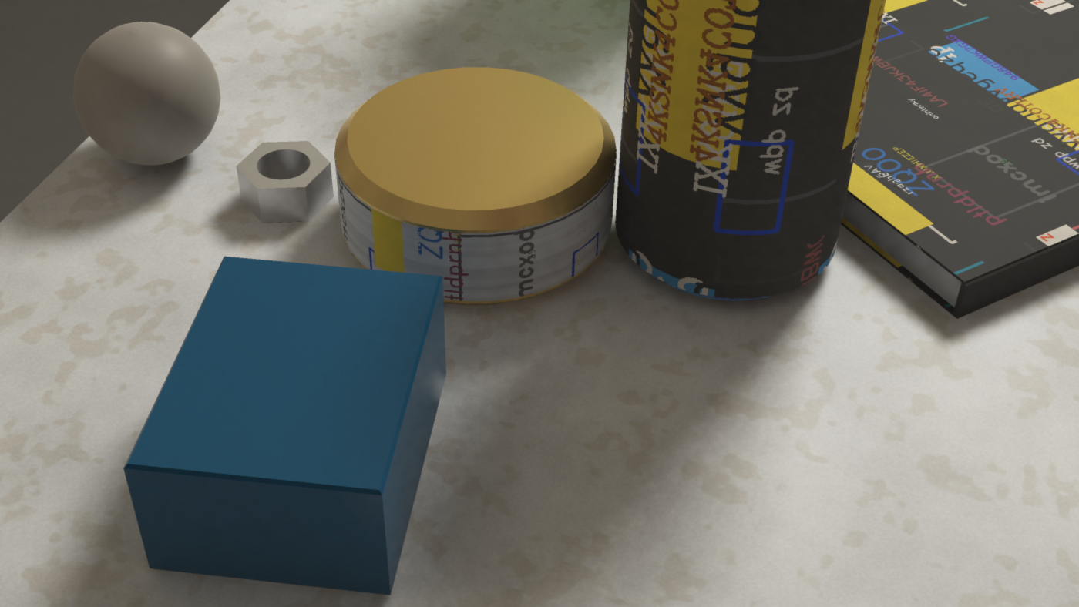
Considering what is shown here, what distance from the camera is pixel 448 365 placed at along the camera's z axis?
389mm

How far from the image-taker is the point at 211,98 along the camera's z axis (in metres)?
0.444

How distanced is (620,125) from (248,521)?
22.3cm

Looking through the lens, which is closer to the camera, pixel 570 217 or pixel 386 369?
pixel 386 369

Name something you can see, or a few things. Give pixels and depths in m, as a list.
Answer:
- can [477,182]: 0.396 m
- ball [146,93]: 0.428 m

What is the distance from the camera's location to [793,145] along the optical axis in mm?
370

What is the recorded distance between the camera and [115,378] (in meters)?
0.382

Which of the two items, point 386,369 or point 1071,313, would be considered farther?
point 1071,313

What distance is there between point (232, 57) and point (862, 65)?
24.9 cm

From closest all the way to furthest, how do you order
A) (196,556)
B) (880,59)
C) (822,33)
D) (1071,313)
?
(196,556) → (822,33) → (1071,313) → (880,59)

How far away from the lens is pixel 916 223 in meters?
0.420

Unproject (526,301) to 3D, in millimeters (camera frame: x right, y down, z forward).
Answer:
(-4, -1, 410)

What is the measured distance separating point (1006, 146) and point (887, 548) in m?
0.172

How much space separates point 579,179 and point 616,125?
0.297 ft

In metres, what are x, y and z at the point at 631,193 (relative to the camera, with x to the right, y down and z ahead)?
(0.027, -0.032, 0.404)

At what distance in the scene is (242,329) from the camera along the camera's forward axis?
0.343 metres

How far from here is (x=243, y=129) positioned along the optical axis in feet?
1.565

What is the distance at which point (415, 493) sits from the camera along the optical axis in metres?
0.350
